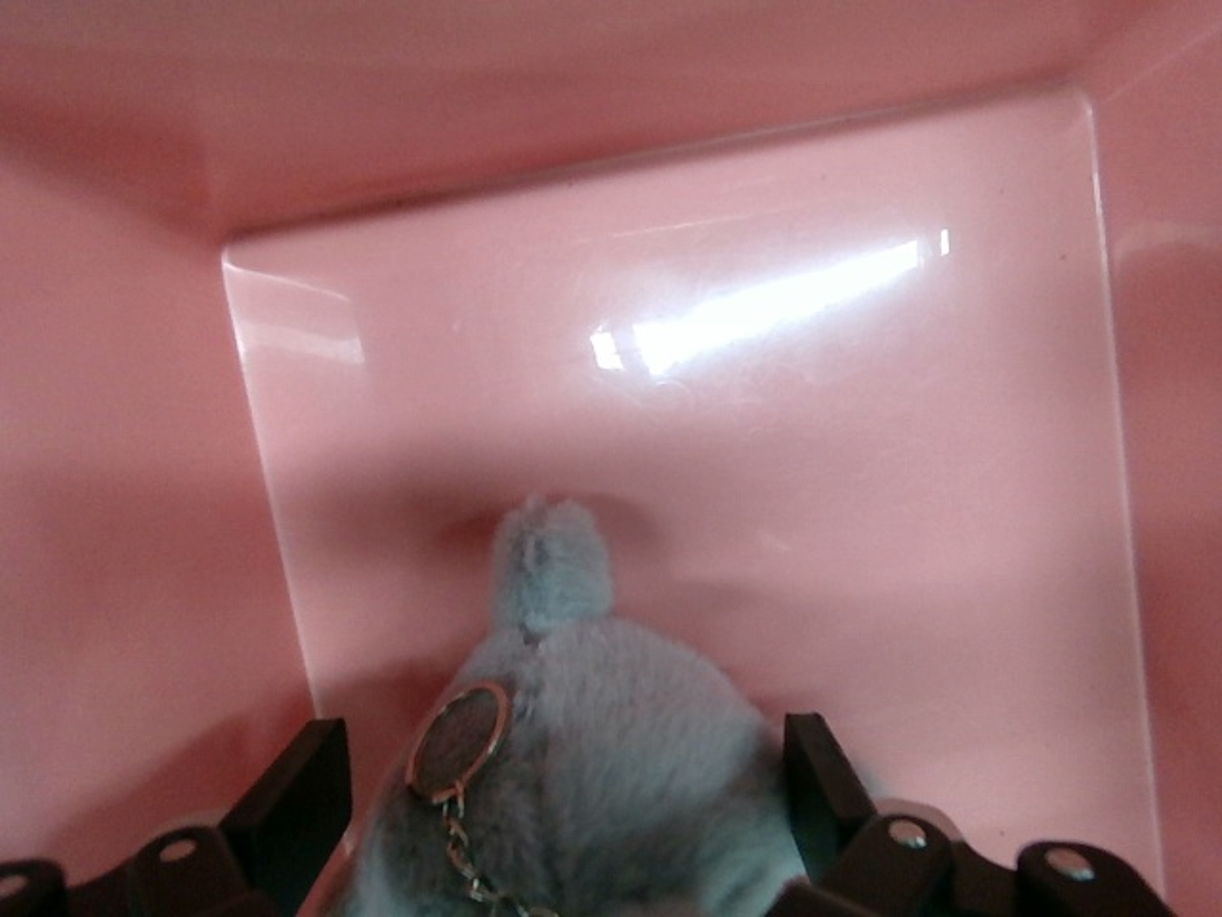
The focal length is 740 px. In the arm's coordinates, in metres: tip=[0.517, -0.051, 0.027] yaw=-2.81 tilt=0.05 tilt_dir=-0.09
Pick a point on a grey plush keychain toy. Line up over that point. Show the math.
Grey plush keychain toy: at (571, 767)
Where the gripper would land: (566, 730)
Error right in the image ~ 0.004 m
Error up in the image ~ 0.004 m
Image right, in the arm's axes = (cos(yaw), sin(yaw)) = (cos(-2.81), sin(-2.81)) = (-0.946, -0.326)
Image up, in the arm's axes = (-sin(yaw), cos(yaw)) = (0.326, -0.946)
Move = error right * image right + error up * image up = 0.004 * (-0.946, -0.326) + 0.004 * (0.326, -0.946) = (-0.002, -0.005) m
New position = tip + move = (0.517, -0.051) + (-0.002, -0.005) = (0.515, -0.056) m
Length of the move = sqrt((-0.002)**2 + (-0.005)**2) = 0.005 m
Lined up to begin with (within 0.02 m)? 0.005 < 0.02, so yes
